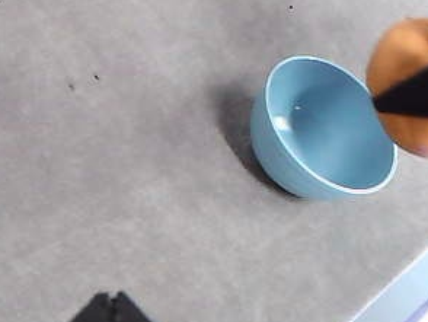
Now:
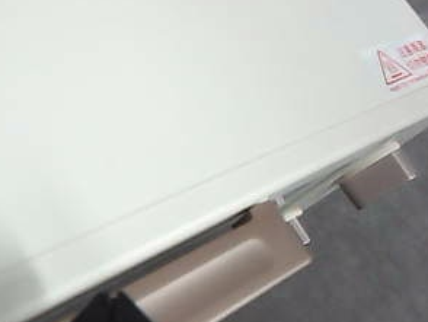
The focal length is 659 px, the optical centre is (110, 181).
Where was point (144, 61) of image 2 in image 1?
out of view
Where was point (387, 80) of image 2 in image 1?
out of view
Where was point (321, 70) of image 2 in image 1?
out of view
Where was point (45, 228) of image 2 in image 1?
out of view
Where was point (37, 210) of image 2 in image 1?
out of view
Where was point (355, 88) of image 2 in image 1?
out of view
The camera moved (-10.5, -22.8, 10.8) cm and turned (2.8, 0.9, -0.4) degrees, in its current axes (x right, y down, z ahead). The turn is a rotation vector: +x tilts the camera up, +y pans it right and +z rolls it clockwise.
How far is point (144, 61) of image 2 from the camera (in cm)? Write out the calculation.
Match in image 1: out of view, so can't triangulate
Depth by eye ≈ 22.2 cm
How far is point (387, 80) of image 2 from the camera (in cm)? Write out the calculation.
Match in image 1: out of view, so can't triangulate
Depth by eye ≈ 27.9 cm
